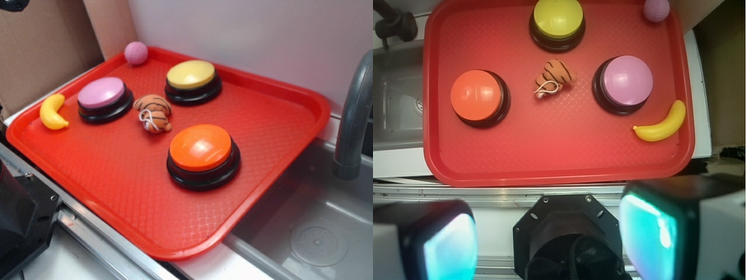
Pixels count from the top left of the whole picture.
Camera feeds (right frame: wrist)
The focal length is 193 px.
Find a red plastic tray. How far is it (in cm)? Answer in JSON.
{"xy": [547, 158], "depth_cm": 29.0}
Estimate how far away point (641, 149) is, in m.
0.294
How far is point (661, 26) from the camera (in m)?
0.307
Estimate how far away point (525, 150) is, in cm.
29.0
